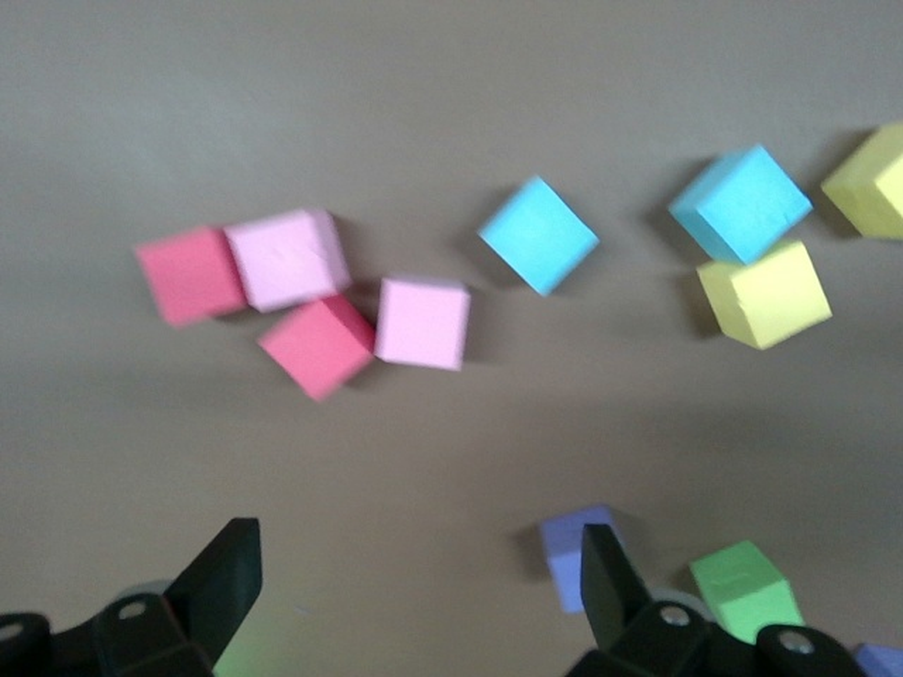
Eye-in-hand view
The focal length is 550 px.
- In a y-up frame laid over the photo, is the y component of the offset vector from the light blue block seen at [738, 208] toward the matte pink foam cube seen at [320, 344] negative or positive?
- Negative.
- Tearing strips off a print of this image starting at its bottom, which of the matte pink foam cube seen at [320, 344] or the light blue block seen at [738, 208] is torn away first?
- The matte pink foam cube.
- If a robot mixed up left and right and fetched what it thought was the left one of the pink block seen at [289, 257] and the light blue block seen at [738, 208] in this image, which would it bring, the light blue block seen at [738, 208] or the pink block seen at [289, 257]?
- The light blue block.
- To put a marker next to the light blue block seen at [738, 208] on the side farthest from the matte pink foam cube seen at [320, 344], should it go on the left or right of the light blue block seen at [738, 208] in the photo?
- Right.
